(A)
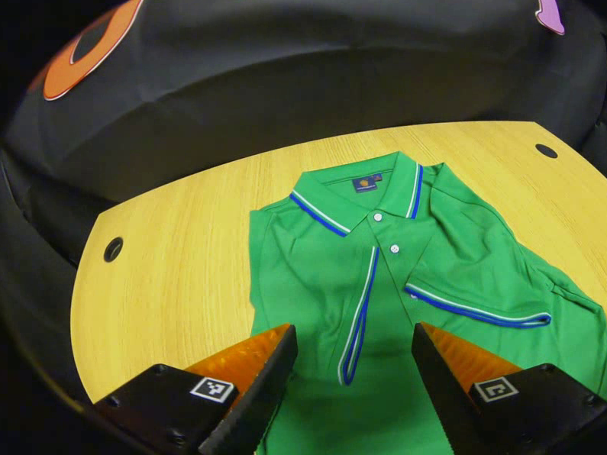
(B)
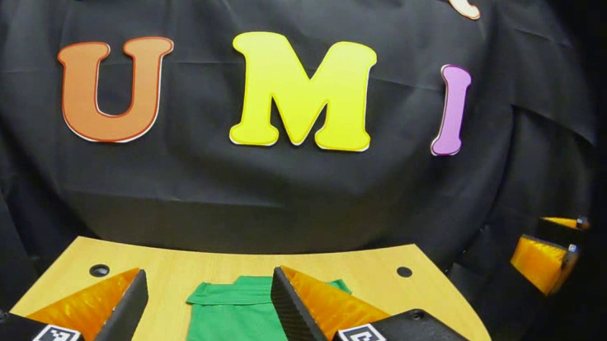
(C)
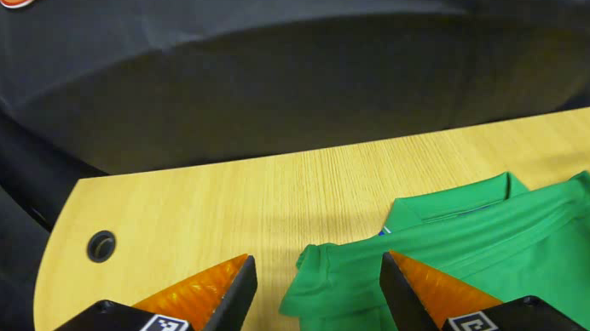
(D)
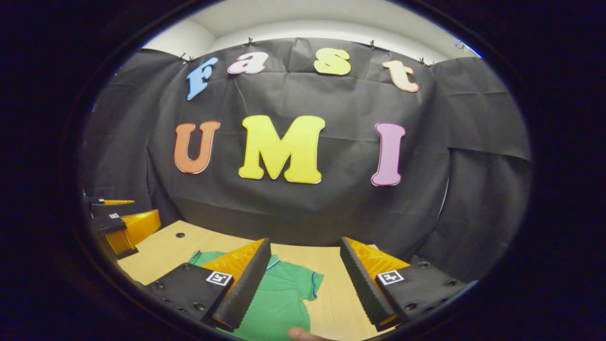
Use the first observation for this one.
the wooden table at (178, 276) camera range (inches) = 10.8
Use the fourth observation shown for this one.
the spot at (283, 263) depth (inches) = 20.5
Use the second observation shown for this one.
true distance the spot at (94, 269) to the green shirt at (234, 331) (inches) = 15.5
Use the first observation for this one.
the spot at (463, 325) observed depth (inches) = 6.7
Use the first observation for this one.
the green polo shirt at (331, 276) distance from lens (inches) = 8.9
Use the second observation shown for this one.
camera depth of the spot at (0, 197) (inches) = 13.3
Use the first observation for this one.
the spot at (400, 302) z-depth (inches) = 7.8
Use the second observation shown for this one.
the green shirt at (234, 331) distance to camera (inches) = 16.9
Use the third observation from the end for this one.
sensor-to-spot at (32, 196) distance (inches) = 16.8
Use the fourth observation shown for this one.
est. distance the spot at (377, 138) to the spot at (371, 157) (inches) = 4.0
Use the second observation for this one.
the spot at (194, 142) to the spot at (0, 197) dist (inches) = 23.4
